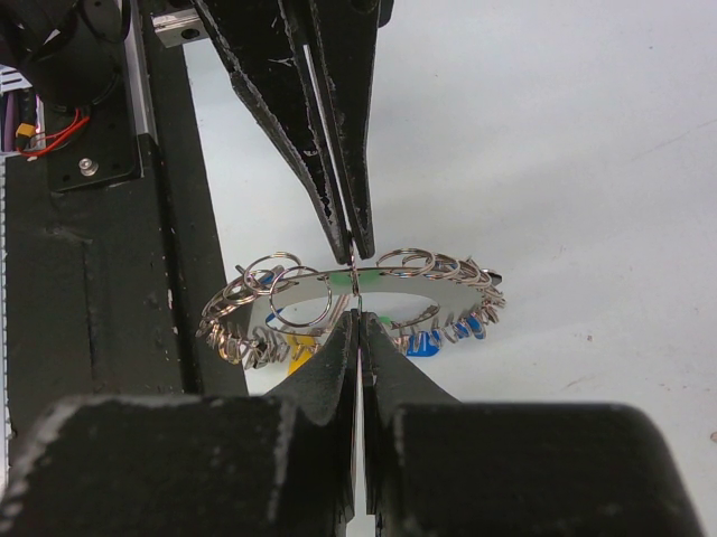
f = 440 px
### Depth check: which is nearer the camera, the point at column 341, row 87 or the point at column 31, row 77?
point at column 341, row 87

### Where along the depth axis is the point at column 139, row 437, counting from the camera in cm?
3.3

### The point at column 299, row 246 or the point at column 418, row 275, which one's closer?
point at column 418, row 275

### How far back from the lens is the point at column 654, row 116 in cm?
38.4

### What's the camera's distance to the point at column 289, row 188 in cm?
36.0

